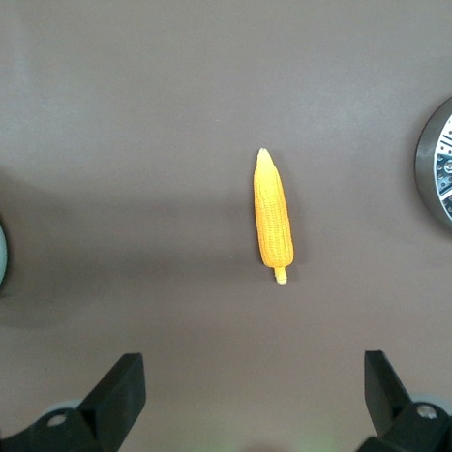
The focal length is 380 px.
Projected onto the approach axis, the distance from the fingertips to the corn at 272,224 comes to 15.6in.
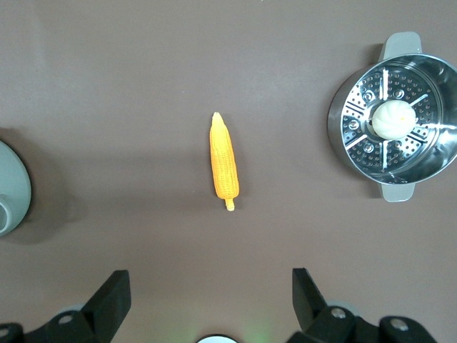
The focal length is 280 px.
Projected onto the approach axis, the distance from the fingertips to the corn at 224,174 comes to 16.0in.
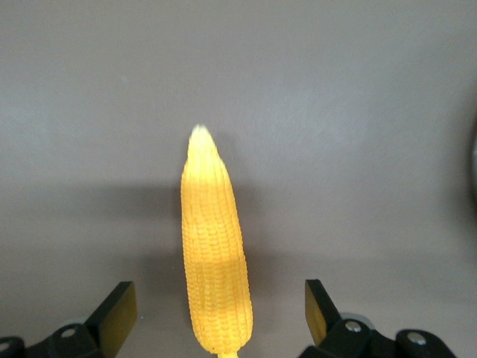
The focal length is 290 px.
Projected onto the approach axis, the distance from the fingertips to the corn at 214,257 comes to 1.8in.
